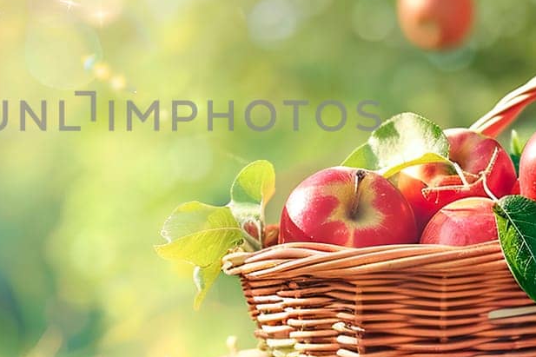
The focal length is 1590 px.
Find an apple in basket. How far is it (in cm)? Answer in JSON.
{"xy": [348, 210], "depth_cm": 92.2}
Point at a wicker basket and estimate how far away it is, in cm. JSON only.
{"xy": [522, 345], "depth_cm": 86.4}
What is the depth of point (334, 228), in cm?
91.5
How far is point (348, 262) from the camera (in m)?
0.866
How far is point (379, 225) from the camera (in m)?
0.914
